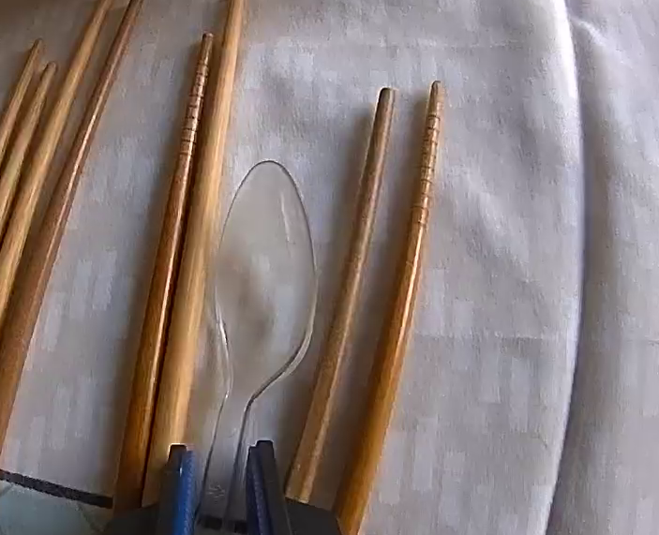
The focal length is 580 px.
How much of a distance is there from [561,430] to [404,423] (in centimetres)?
3.7

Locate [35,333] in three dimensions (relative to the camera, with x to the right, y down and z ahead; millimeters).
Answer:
(-79, 17, 140)

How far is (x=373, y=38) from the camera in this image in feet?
0.52

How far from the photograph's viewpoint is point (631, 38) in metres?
0.15

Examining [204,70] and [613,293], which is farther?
[204,70]

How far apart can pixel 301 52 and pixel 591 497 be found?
138 millimetres

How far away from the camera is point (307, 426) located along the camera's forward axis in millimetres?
125

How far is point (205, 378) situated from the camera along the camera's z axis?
0.435ft

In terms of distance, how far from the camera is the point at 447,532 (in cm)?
11.7

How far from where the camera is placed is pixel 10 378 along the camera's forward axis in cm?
13.5

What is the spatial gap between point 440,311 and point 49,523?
0.362 feet

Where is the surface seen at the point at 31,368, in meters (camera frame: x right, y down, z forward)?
(-0.079, 0.026, 0.137)

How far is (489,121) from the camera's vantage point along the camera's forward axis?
5.80 inches

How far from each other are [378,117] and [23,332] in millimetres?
110

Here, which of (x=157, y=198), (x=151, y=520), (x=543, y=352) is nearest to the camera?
(x=151, y=520)

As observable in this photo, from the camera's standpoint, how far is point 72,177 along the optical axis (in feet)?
0.50

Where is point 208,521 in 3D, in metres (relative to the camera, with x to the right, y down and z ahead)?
(-0.026, 0.058, 0.122)

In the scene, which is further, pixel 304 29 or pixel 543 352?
pixel 304 29

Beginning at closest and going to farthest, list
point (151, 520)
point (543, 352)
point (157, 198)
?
point (151, 520), point (543, 352), point (157, 198)

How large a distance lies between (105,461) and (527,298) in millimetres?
109

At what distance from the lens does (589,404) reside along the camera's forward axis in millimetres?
123

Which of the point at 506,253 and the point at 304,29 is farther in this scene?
the point at 304,29

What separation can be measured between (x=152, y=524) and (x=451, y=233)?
9.3cm
